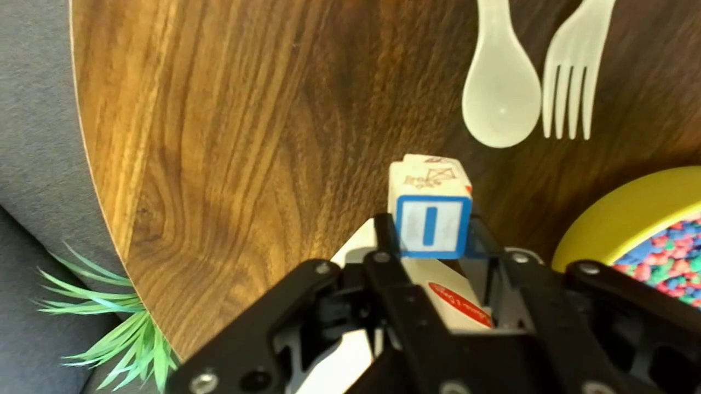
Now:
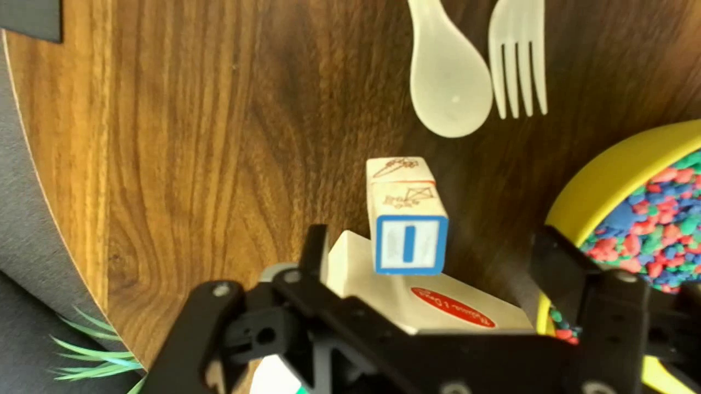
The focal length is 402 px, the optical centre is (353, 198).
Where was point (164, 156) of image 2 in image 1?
[209, 121]
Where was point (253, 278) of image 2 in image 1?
[274, 249]
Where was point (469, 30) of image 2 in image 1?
[529, 46]
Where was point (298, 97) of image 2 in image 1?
[351, 84]
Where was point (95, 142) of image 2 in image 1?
[144, 97]
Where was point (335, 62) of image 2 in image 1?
[394, 56]
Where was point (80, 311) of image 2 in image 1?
[69, 247]
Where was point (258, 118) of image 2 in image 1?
[308, 98]
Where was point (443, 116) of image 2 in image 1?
[487, 125]
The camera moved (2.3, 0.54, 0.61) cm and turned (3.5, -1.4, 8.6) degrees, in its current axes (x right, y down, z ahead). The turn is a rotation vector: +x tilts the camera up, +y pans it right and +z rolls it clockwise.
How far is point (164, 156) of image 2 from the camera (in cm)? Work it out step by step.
In image 1: (209, 121)
Lens distortion: small
Without the rotation = (209, 121) rotated by (-3.5, 1.4, -8.6) degrees = (213, 168)
Parallax in x = 213 - 164 = 49 px
Pixels from centre = 213 - 353 = -140 px
Depth = (focal length × move right - pixels from centre × move ahead) / parallax = (402 × 2.3 - (-140) × 0.61) / 49 = (924.6 - (-85.4)) / 49 = 1010 / 49 = 20.6 cm
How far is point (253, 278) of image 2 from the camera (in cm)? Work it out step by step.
In image 1: (274, 249)
Lens distortion: small
Without the rotation = (274, 249) rotated by (-3.5, 1.4, -8.6) degrees = (294, 284)
Parallax in x = 294 - 253 = 41 px
Pixels from centre = 294 - 353 = -59 px
Depth = (focal length × move right - pixels from centre × move ahead) / parallax = (402 × 2.3 - (-59) × 0.61) / 41 = (924.6 - (-35.99)) / 41 = 960.59 / 41 = 23.4 cm
